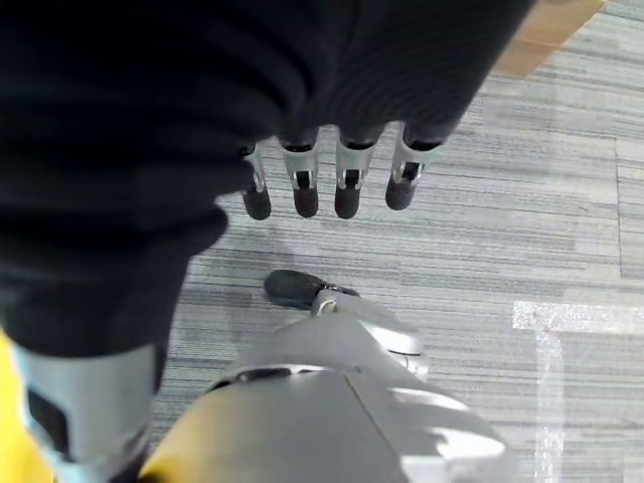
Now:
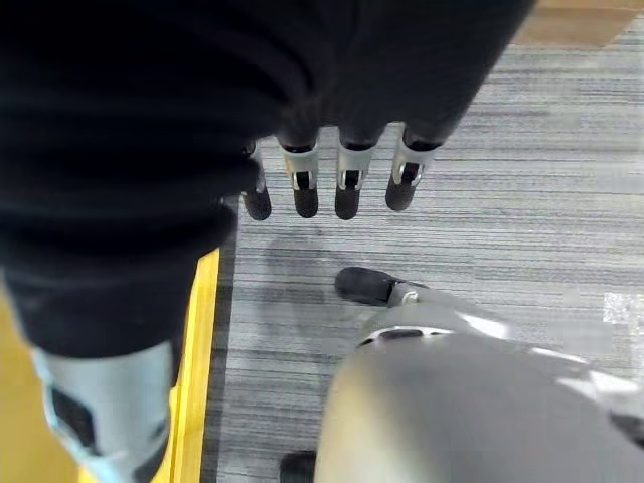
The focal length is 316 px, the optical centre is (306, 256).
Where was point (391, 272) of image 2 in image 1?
[323, 276]
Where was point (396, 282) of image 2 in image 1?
[325, 286]
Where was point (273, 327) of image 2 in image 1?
[193, 332]
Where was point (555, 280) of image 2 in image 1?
[472, 289]
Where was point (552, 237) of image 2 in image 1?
[471, 248]
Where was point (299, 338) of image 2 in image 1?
[221, 344]
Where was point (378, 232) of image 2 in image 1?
[311, 235]
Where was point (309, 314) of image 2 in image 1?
[235, 317]
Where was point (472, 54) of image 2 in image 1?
on the gripper
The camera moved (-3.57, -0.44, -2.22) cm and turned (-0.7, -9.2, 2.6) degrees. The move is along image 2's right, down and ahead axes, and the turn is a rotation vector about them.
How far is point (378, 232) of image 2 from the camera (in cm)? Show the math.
Same point in image 1: (311, 235)
Lens distortion: small
With the camera's turn undone = (311, 235) rotated by (0.7, 9.2, -2.6) degrees = (361, 229)
Disparity in x = 361 - 378 = -17 px
Pixels from centre = 361 - 306 = 55 px
Depth = (focal length * move right - pixels from centre * move ahead) / disparity = (316 * (-3.57) - 55 * (-2.22)) / (-17) = (-1128.12 - (-122.1)) / (-17) = -1006.02 / (-17) = 59.2 cm
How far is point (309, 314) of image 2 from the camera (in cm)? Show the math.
Same point in image 1: (235, 317)
Lens distortion: small
With the camera's turn undone = (235, 317) rotated by (0.7, 9.2, -2.6) degrees = (290, 314)
Disparity in x = 290 - 309 = -19 px
Pixels from centre = 290 - 306 = -16 px
Depth = (focal length * move right - pixels from centre * move ahead) / disparity = (316 * (-3.57) - (-16) * (-2.22)) / (-19) = (-1128.12 - 35.52) / (-19) = -1163.64 / (-19) = 61.2 cm
